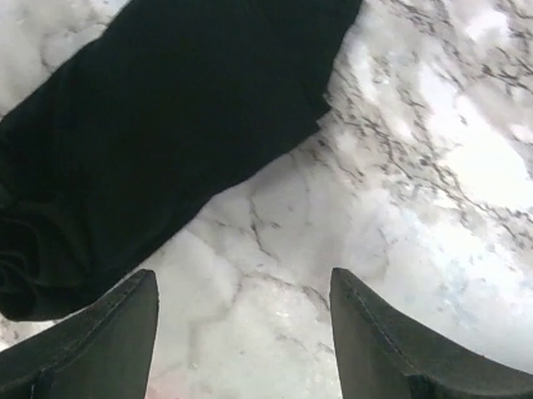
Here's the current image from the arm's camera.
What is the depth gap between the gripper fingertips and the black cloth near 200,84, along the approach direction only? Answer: 3.8 in.
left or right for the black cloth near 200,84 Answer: Left.
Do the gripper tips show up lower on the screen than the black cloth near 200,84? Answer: Yes.
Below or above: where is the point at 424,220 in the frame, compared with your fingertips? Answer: Above.
